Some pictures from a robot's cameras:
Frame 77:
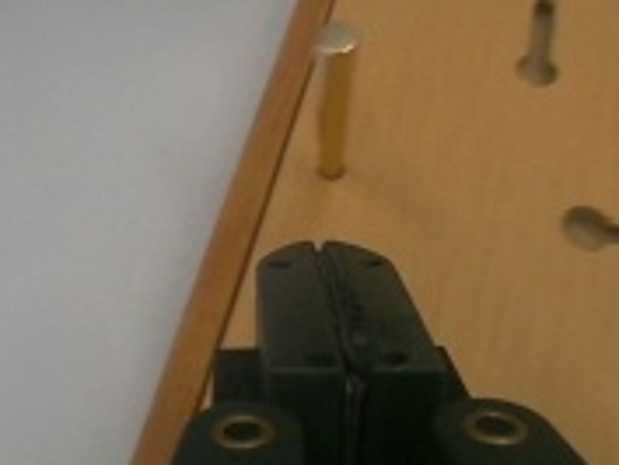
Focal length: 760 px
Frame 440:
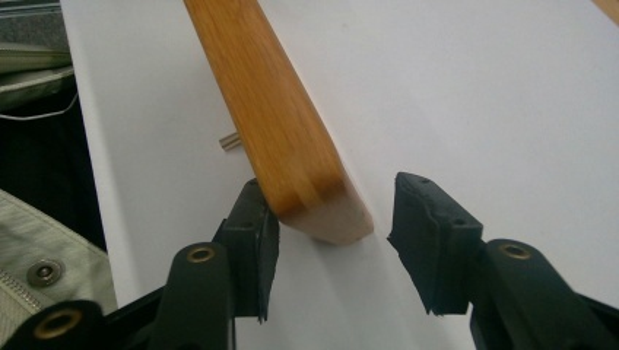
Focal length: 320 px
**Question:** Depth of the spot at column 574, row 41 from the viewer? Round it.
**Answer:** 0.32 m

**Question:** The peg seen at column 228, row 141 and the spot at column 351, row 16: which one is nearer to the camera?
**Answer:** the peg seen at column 228, row 141

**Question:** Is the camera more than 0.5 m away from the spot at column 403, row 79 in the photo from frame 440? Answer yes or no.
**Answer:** no

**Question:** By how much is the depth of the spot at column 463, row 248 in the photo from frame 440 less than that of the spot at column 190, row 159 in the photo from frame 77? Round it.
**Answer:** 0.13 m

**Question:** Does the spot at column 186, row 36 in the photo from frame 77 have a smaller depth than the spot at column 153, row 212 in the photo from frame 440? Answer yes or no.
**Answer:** no

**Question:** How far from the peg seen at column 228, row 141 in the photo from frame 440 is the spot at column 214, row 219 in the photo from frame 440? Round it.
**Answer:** 0.05 m

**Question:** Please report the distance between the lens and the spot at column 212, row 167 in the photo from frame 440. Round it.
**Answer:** 0.20 m

